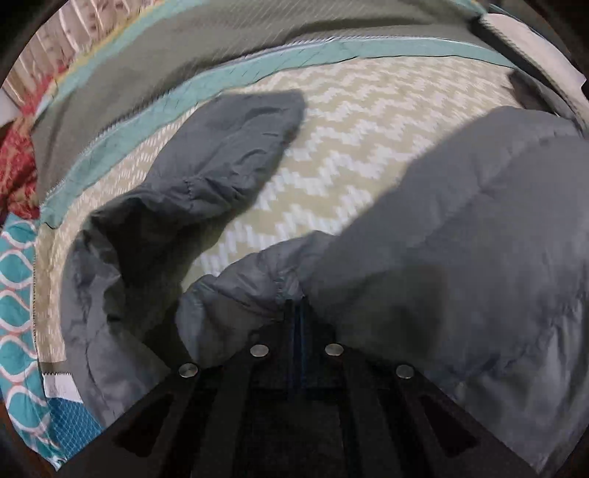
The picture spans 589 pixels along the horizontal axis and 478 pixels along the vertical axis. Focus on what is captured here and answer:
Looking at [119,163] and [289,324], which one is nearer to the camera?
[289,324]

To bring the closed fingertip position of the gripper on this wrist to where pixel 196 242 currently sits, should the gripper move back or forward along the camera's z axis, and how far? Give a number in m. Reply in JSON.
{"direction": "forward", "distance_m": 0.042}

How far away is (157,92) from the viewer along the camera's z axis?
0.26m

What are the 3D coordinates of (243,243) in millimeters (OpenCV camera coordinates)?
(-38, -4, 166)

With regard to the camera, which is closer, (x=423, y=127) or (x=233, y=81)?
(x=423, y=127)

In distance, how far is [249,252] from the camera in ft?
0.53

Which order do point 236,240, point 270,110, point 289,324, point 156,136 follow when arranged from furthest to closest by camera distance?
point 156,136, point 270,110, point 236,240, point 289,324

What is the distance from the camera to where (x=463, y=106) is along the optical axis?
18.5 centimetres

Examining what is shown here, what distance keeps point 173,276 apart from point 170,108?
0.28 metres

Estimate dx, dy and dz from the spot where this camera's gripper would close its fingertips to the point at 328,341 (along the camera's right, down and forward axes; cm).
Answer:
(1.4, 0.3, -4.3)

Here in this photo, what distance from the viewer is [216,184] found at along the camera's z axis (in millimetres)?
159

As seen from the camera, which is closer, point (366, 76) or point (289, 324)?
point (289, 324)

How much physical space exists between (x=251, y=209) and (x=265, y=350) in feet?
0.40

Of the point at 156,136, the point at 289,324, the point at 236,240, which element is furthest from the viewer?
the point at 156,136

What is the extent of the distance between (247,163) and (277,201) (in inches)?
1.63

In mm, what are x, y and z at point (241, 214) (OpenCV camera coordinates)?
(-42, -28, 176)

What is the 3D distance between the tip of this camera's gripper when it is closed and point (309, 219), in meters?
0.07

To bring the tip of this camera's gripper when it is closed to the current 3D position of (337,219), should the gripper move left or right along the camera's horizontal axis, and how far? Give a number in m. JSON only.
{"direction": "right", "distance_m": 0.031}

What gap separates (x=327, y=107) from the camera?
20.7 centimetres

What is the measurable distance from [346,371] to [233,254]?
0.12 metres

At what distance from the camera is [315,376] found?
0.07 m

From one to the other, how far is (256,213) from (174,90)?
30.0cm

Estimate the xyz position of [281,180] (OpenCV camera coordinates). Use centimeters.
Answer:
(-1.1, -5.7, 18.1)

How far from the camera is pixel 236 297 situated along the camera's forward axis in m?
0.13

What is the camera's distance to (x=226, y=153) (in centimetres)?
18.1

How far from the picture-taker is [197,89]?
0.26m

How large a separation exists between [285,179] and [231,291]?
101 mm
